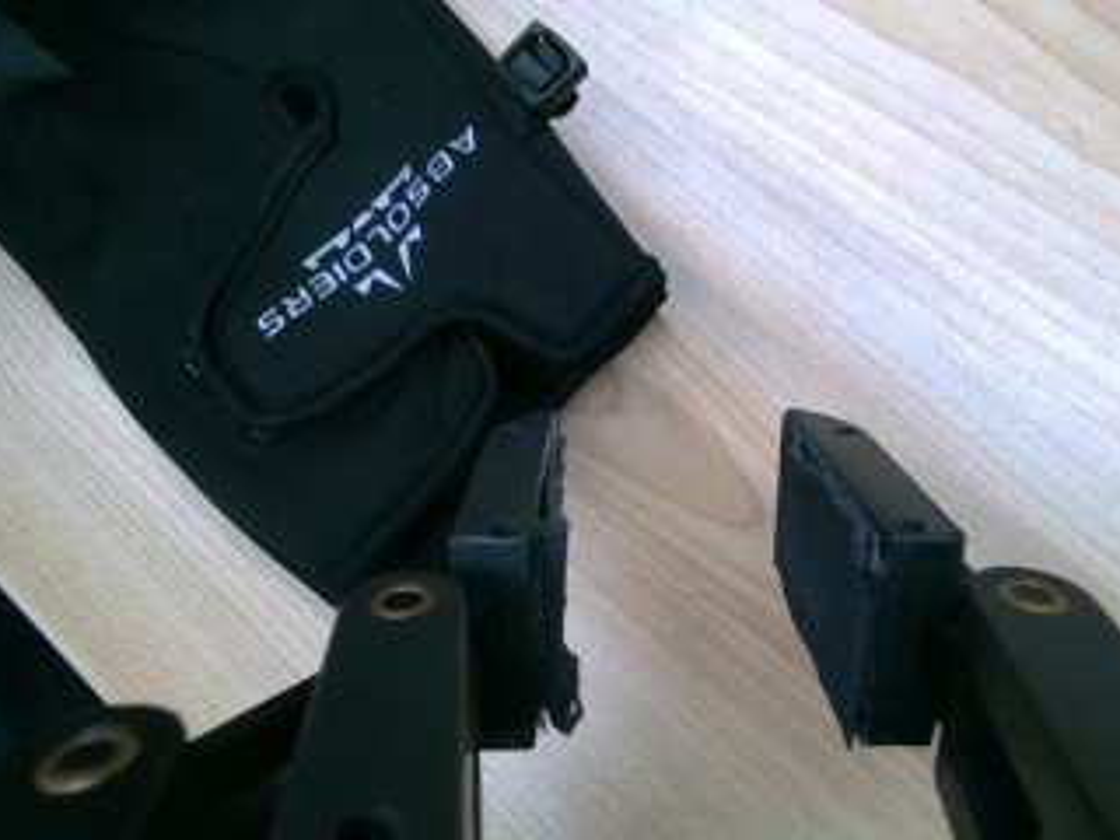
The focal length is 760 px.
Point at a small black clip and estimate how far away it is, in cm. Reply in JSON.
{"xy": [540, 68], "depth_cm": 13.5}
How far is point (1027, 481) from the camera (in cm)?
14.7
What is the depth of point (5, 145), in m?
0.158
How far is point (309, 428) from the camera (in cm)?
13.6
